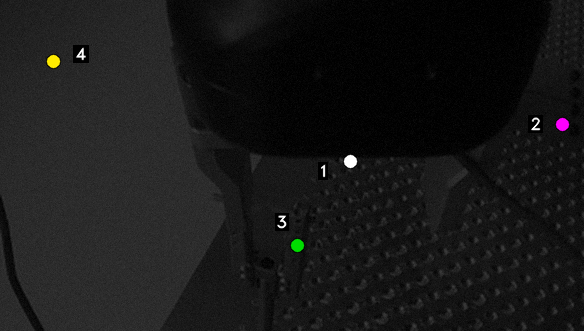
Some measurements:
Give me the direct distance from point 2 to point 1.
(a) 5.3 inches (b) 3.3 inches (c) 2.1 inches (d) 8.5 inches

(d) 8.5 inches

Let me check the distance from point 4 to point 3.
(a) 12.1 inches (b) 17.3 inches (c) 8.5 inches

(b) 17.3 inches

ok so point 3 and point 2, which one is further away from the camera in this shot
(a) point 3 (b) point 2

(b) point 2

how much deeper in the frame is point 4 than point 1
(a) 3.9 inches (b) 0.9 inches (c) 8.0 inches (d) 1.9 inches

(a) 3.9 inches

